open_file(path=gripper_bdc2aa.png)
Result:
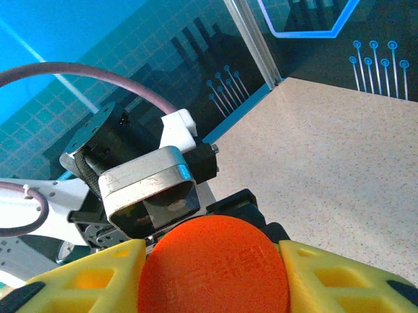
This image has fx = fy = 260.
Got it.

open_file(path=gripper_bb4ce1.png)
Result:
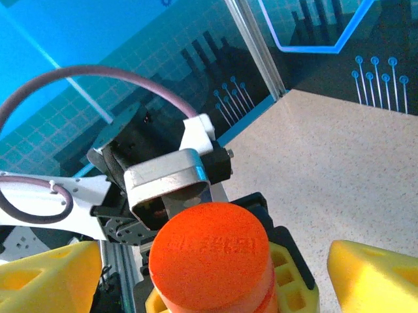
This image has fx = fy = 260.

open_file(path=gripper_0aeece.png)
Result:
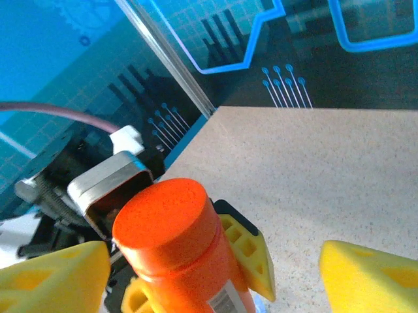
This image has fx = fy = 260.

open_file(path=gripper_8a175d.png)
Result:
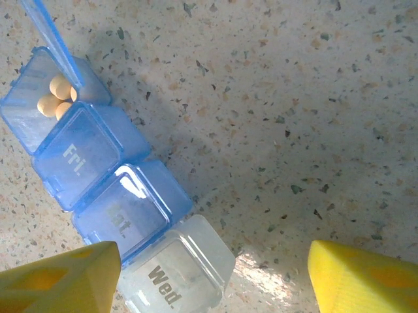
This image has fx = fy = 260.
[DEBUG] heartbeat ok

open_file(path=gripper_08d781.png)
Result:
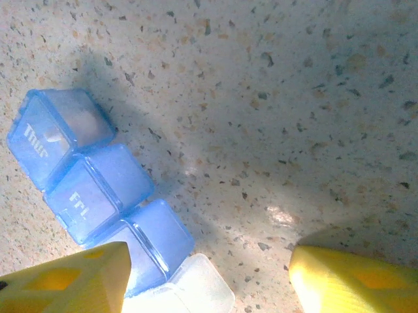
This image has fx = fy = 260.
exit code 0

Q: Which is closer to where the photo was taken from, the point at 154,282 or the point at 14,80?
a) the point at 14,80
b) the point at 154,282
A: b
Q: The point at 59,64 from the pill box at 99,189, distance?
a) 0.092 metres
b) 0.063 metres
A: b
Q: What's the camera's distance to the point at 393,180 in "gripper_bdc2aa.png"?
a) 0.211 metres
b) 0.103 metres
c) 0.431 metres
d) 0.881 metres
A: c
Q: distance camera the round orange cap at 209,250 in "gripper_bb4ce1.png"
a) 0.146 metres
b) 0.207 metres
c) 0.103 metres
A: c
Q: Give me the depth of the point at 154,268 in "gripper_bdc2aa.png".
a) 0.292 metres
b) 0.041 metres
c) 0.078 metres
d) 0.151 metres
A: c
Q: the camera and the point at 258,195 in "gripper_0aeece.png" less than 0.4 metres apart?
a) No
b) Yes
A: a
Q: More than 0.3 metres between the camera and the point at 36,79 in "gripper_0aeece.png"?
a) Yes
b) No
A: a
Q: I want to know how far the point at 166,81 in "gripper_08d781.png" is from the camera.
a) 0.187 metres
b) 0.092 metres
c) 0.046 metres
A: b
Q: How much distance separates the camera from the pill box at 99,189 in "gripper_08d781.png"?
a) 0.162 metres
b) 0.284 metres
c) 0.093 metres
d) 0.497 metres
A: c
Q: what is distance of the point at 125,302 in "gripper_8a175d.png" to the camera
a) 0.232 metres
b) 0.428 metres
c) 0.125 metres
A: c
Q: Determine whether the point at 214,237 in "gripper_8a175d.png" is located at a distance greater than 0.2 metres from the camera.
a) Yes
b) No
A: b
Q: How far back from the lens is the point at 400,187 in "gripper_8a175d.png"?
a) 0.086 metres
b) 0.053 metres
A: a
